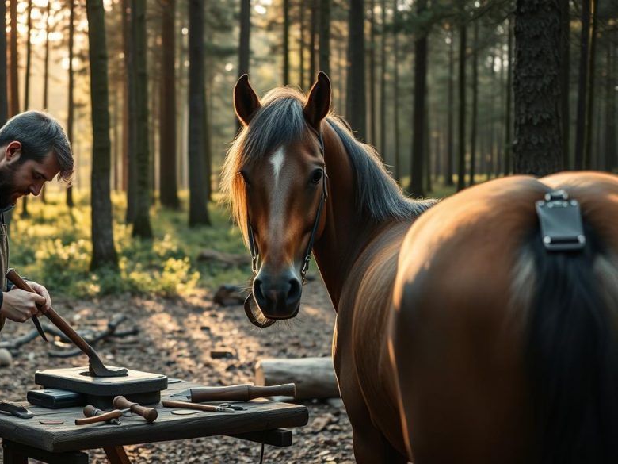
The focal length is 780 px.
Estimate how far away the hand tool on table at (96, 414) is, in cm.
341.0
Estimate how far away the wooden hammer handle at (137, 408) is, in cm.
349.2
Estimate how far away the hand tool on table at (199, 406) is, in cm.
373.0
